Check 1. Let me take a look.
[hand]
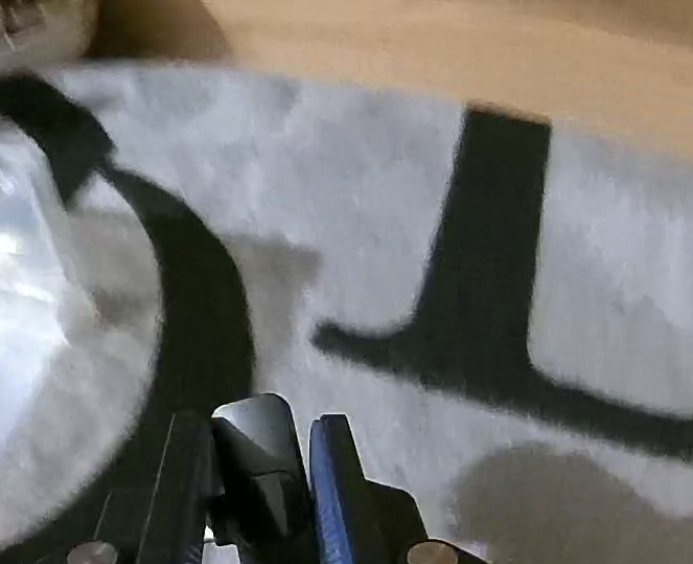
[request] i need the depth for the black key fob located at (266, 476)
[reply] The photo places the black key fob located at (266, 476) at a depth of 0.109 metres.
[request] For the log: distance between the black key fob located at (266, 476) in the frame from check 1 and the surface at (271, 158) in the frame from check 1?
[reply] As the crow flies, the black key fob located at (266, 476) in the frame from check 1 to the surface at (271, 158) in the frame from check 1 is 0.185 metres.
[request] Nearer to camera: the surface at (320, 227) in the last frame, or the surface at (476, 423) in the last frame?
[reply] Out of the surface at (320, 227) in the last frame and the surface at (476, 423) in the last frame, closest to the camera is the surface at (476, 423) in the last frame.
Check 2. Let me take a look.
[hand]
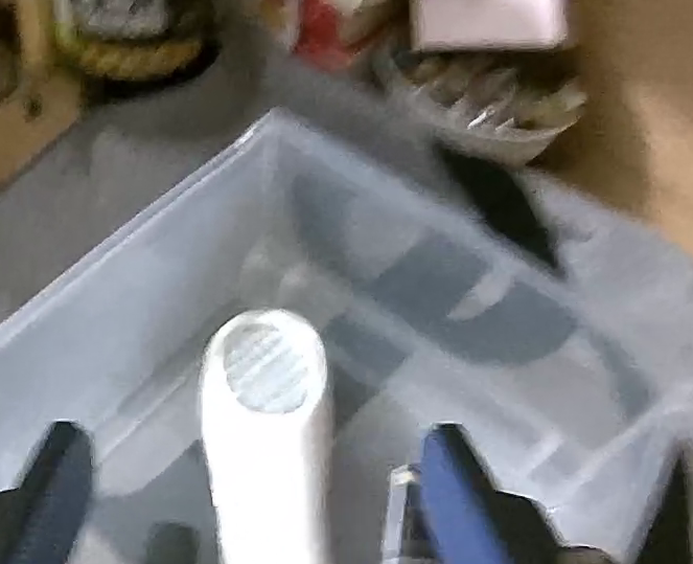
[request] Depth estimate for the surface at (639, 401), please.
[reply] The camera's distance to the surface at (639, 401) comes out to 0.186 metres.
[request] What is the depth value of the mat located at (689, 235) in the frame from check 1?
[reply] Along the camera's viewing axis, the mat located at (689, 235) in the frame from check 1 is 0.241 metres out.
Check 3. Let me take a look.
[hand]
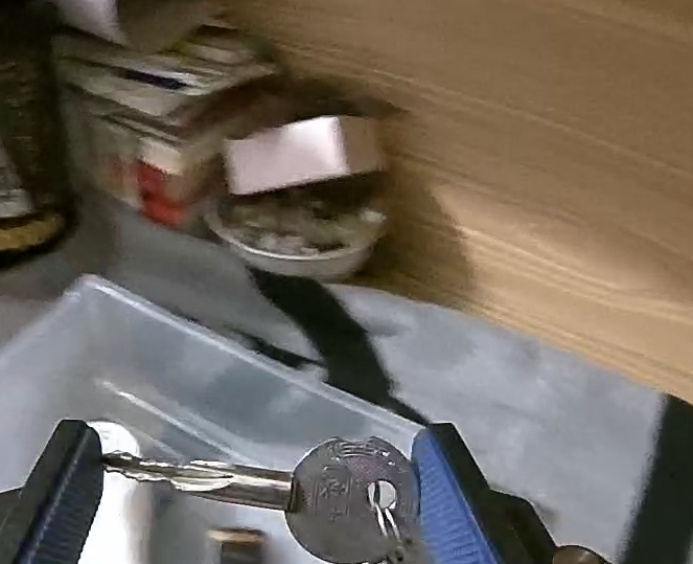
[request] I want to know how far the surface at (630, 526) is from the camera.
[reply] The range from the camera to the surface at (630, 526) is 0.286 metres.
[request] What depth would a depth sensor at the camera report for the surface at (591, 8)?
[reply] Relative to the camera, the surface at (591, 8) sits at a depth of 0.308 metres.
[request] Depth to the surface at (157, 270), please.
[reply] The depth of the surface at (157, 270) is 0.372 metres.
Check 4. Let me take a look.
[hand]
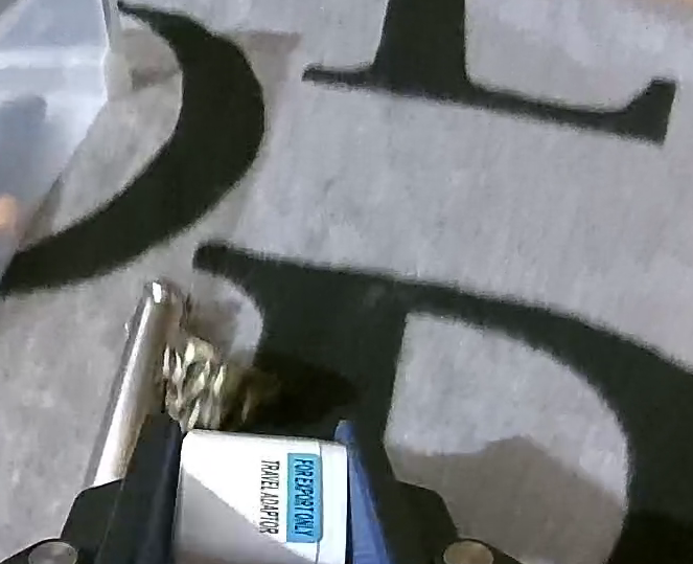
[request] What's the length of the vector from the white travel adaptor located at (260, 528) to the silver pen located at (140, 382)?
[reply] Between the white travel adaptor located at (260, 528) and the silver pen located at (140, 382), the distance is 0.075 metres.
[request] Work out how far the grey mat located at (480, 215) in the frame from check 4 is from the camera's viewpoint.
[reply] Relative to the camera, the grey mat located at (480, 215) in the frame from check 4 sits at a depth of 0.223 metres.
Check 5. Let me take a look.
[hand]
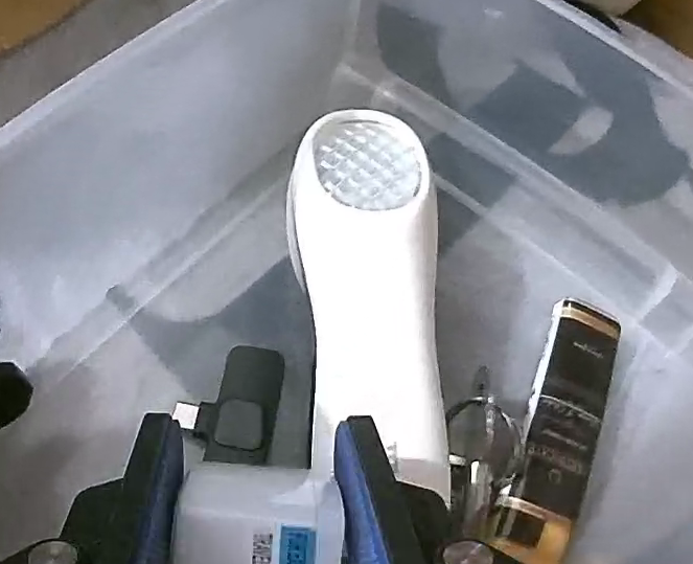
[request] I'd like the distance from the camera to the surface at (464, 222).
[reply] Measured from the camera, the surface at (464, 222) is 0.210 metres away.
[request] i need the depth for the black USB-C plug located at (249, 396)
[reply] The black USB-C plug located at (249, 396) appears at a camera distance of 0.165 metres.
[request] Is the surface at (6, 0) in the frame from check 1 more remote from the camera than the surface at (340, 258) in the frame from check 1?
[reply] Yes.
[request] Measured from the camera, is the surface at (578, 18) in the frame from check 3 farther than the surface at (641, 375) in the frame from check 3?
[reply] No.
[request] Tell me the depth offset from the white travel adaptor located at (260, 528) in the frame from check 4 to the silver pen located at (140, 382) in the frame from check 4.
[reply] The silver pen located at (140, 382) in the frame from check 4 sits deeper in the scene than the white travel adaptor located at (260, 528) in the frame from check 4, by 0.062 metres.
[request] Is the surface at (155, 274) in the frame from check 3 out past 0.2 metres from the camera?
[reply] Yes.
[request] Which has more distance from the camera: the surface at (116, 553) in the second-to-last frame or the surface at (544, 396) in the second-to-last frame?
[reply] Of the surface at (544, 396) in the second-to-last frame and the surface at (116, 553) in the second-to-last frame, the one with the larger depth is the surface at (544, 396) in the second-to-last frame.
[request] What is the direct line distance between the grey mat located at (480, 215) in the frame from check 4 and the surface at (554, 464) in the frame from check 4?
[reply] In the real scene, the grey mat located at (480, 215) in the frame from check 4 and the surface at (554, 464) in the frame from check 4 are separated by 0.094 metres, point to point.
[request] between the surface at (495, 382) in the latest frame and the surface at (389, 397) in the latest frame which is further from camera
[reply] Between the surface at (495, 382) in the latest frame and the surface at (389, 397) in the latest frame, the greater distance from the camera belongs to the surface at (495, 382) in the latest frame.
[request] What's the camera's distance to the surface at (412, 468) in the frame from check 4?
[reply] Seen from the camera, the surface at (412, 468) in the frame from check 4 lies at a depth of 0.163 metres.
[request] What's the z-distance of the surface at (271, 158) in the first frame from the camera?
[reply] The surface at (271, 158) in the first frame lies at roughly 0.272 metres from the camera.
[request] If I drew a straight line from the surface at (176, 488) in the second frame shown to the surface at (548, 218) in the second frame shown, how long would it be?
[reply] A string stretched from the surface at (176, 488) in the second frame shown to the surface at (548, 218) in the second frame shown would measure 0.211 metres.
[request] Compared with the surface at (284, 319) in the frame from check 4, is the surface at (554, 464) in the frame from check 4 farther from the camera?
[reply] No.
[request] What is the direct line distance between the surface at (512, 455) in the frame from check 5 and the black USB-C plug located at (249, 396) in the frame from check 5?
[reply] Straight-line distance, the surface at (512, 455) in the frame from check 5 to the black USB-C plug located at (249, 396) in the frame from check 5: 0.071 metres.
